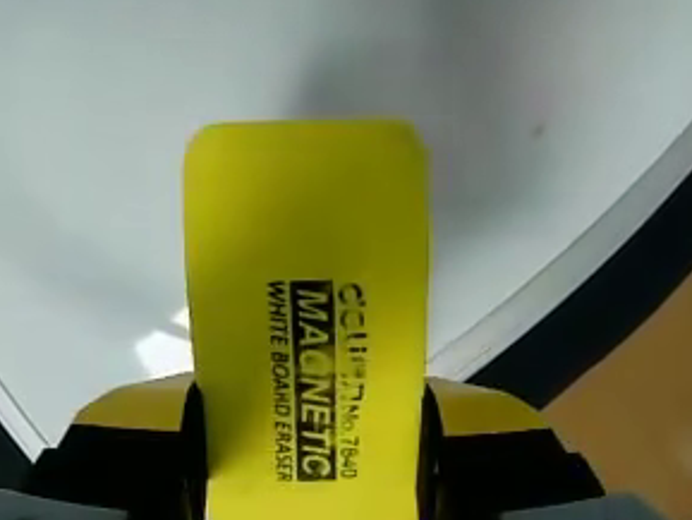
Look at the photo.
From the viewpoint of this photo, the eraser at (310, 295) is 9.2cm away.
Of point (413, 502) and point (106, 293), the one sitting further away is point (106, 293).
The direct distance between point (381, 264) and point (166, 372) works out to 14.4cm.
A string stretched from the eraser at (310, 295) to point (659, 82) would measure 20.3cm.
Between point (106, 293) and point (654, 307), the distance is 25.3cm.
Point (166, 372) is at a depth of 20.1cm.
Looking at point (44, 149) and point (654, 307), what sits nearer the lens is point (44, 149).
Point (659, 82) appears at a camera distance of 19.3cm.
